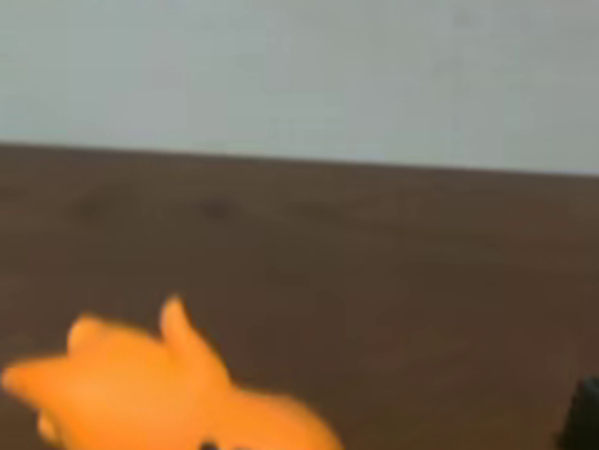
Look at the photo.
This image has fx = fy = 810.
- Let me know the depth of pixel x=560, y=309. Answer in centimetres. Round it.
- It's about 56 cm away.
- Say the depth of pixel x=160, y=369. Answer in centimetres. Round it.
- Approximately 35 cm.
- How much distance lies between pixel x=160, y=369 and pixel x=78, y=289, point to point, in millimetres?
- They're about 150 mm apart.
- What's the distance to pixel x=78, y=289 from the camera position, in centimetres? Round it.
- Pixel x=78, y=289 sits about 48 cm away.
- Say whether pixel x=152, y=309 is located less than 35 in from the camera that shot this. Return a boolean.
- true
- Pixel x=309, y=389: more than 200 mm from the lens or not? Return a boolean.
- true
